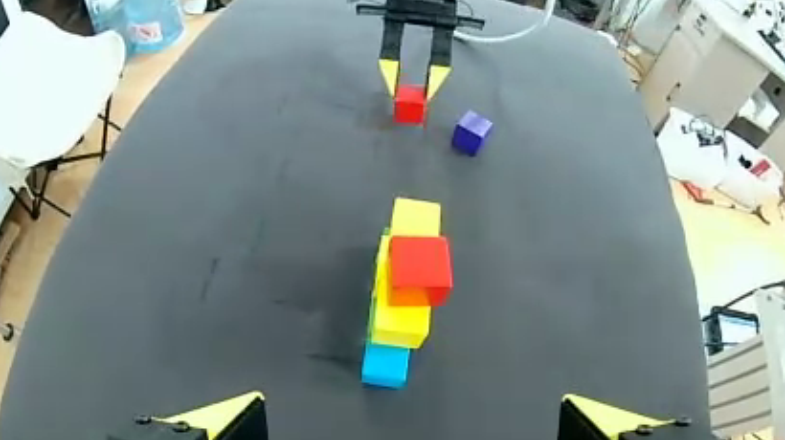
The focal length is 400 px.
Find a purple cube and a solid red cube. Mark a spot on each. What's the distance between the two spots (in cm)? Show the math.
Purple cube: pixel (471, 131), depth ≈ 39.3 cm
Solid red cube: pixel (420, 259), depth ≈ 21.5 cm
Offset in the image plane ≈ 14.0 cm
Depth offset = 39.3 - 21.5 = 17.8 cm
Straight-line distance = sqrt(offset in the image plane^2 + depth offset^2) = sqrt(14.0^2 + 17.8^2) = 22.6 cm
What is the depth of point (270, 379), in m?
0.279
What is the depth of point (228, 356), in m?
0.281
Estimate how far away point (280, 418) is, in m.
0.267
